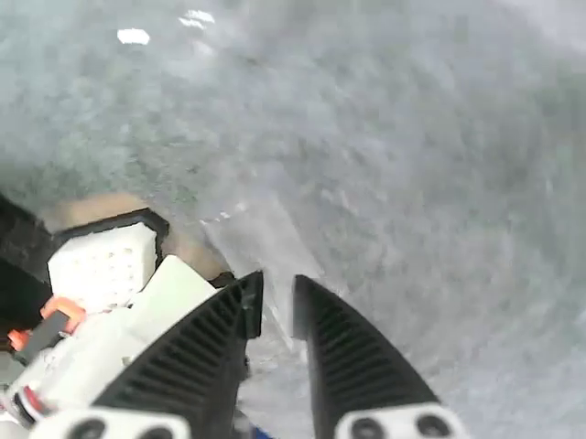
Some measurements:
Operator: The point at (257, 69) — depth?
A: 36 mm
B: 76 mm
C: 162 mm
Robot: C
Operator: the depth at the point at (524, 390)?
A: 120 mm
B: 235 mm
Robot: B
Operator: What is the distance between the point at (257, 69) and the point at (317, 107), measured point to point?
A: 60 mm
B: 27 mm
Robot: B
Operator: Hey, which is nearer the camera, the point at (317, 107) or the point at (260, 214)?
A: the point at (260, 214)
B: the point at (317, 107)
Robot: B
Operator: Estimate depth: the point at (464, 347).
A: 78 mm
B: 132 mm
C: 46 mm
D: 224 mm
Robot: D
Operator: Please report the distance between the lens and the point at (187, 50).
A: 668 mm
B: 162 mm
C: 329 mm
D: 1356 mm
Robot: B
